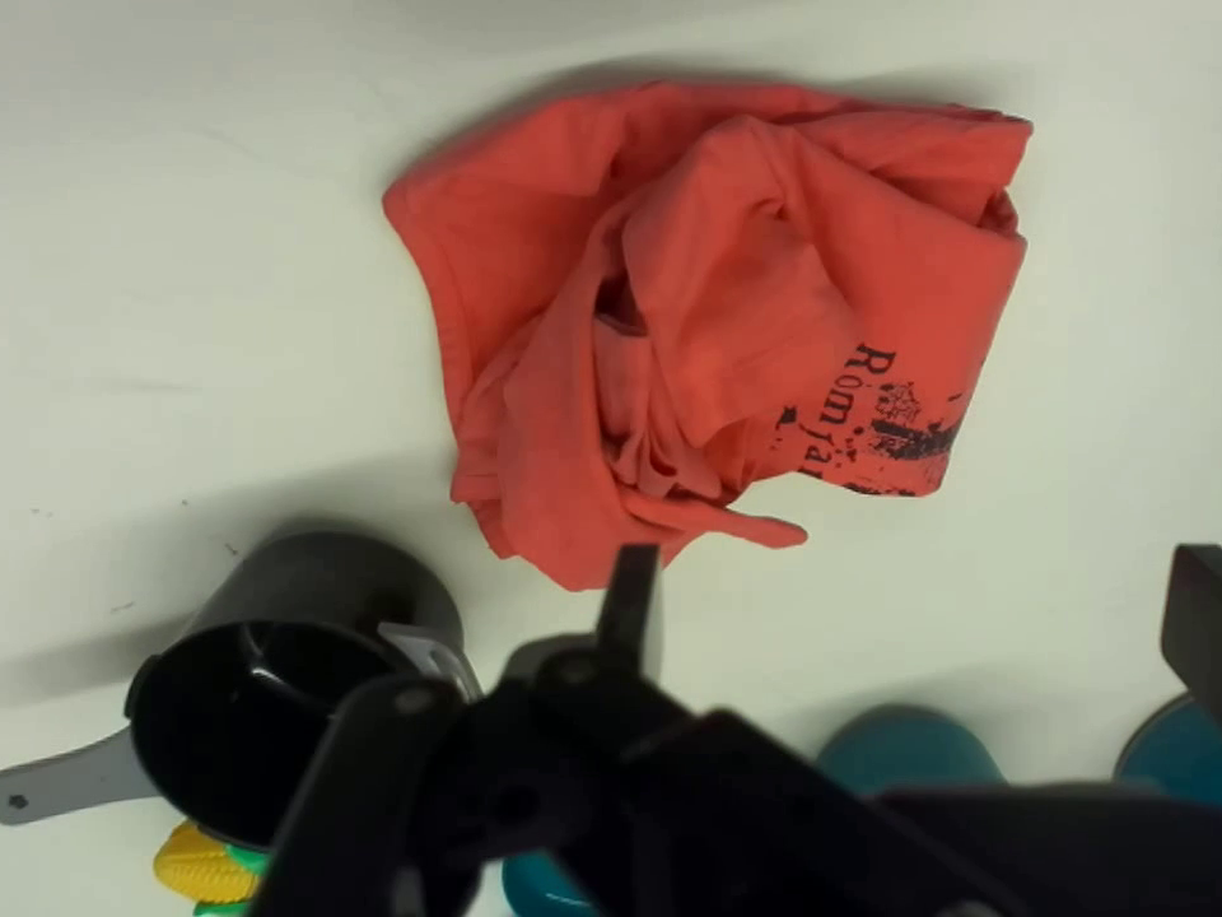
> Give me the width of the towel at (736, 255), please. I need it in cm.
23.4 centimeters
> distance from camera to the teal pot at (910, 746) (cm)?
47.4 centimeters
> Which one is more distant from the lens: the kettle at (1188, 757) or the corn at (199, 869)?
The kettle
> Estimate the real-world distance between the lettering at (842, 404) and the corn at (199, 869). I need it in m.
0.352 meters
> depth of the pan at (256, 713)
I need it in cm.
41.5 centimeters
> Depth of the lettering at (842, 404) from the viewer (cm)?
40.2 centimeters
